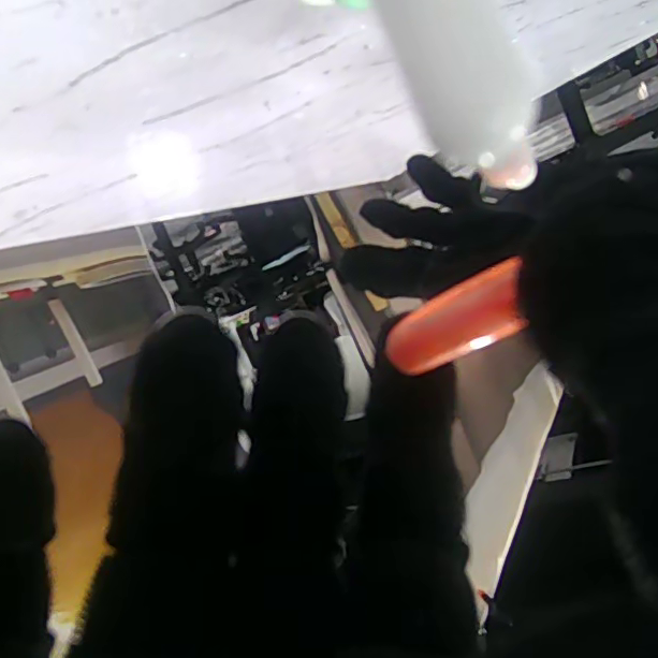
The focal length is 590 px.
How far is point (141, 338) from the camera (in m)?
0.89
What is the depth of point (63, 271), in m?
0.81
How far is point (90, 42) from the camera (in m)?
0.22
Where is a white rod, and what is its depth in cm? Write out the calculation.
Pixel: (57, 304)
Opposite edges: (52, 298), (98, 384)
Span in pixels = √((98 − 52)² + (384 − 298)²) = 98 px
Actual span ≈ 13.2 cm
Depth = focal length × actual span ÷ span in pixels = 590 × 13.2 ÷ 98 = 79.5 cm
